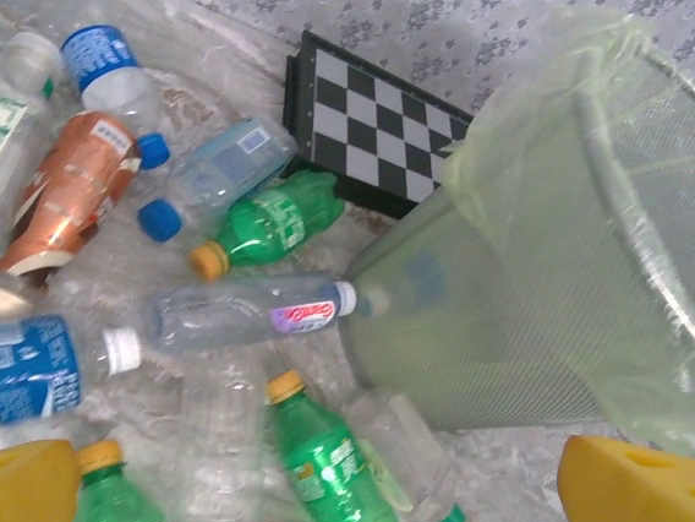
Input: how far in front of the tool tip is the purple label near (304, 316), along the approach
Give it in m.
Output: 0.279
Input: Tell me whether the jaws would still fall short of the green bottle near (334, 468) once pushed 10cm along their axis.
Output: yes
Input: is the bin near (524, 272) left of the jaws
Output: no
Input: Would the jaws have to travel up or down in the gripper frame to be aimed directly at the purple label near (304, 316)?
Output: down
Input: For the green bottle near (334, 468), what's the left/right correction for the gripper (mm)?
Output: 15 to the right
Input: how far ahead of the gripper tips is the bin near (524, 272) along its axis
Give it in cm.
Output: 20.4
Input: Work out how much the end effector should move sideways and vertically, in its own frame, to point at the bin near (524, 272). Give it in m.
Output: 0.130 to the right and 0.049 down
